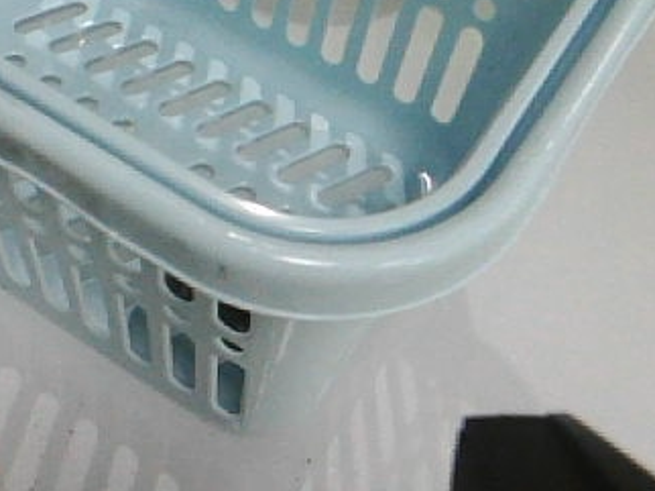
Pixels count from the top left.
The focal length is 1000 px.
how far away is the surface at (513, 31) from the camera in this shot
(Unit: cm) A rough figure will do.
39 centimeters.
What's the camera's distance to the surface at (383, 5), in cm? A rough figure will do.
43 centimeters.
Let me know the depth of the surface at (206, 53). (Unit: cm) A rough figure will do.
48 centimeters.
